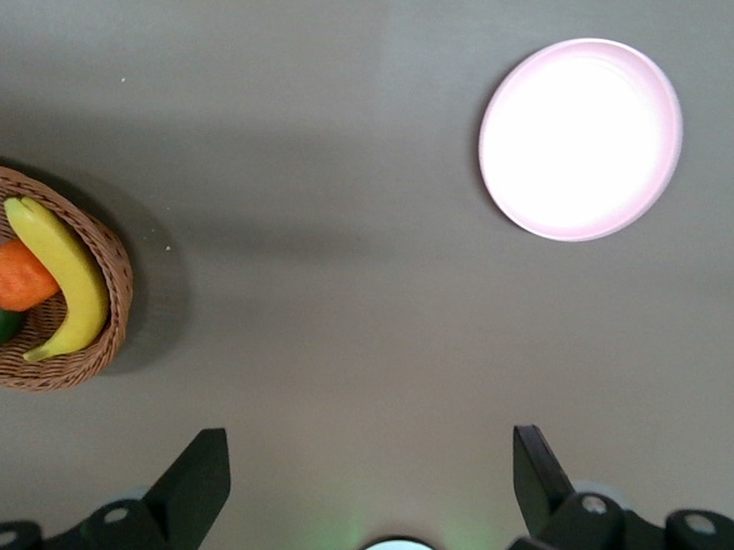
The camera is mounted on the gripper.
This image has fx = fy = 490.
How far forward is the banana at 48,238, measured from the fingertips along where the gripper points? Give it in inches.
12.0in from the fingertips.

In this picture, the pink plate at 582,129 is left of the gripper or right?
The pink plate at 582,129? right.

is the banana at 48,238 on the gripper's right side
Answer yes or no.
No

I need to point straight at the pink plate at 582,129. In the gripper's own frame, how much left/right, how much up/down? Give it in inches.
Move the gripper 7.7in to the right and 6.0in up.

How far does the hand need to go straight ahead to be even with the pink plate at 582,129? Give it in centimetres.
I'd say 34.3cm.

